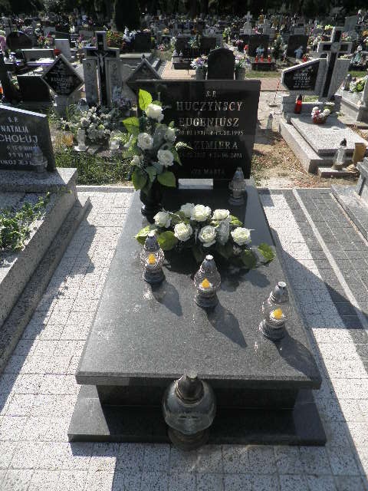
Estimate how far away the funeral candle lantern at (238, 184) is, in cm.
233.4
